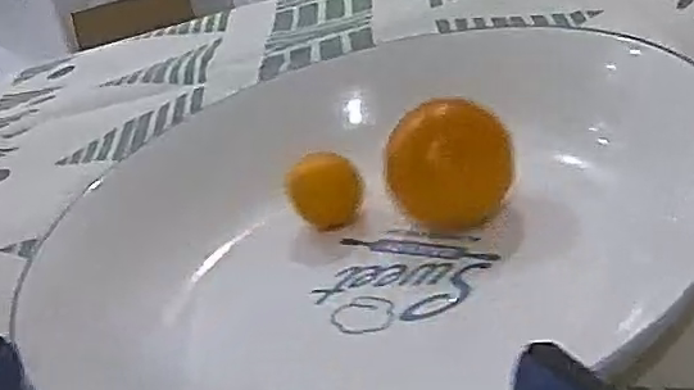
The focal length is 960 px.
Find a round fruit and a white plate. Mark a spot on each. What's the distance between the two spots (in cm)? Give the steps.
Round fruit: at (444, 153), depth: about 27.8 cm
White plate: at (187, 321), depth: about 28.7 cm
Gap in the image plane: about 9.2 cm
Depth gap = 28.7 - 27.8 = 0.9 cm
Straight-line distance = sqrt(gap in the image plane^2 + depth gap^2) = sqrt(9.2^2 + 0.9^2) = 9.2 cm
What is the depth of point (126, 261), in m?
0.300
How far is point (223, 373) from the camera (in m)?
0.261
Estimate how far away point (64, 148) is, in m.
0.462
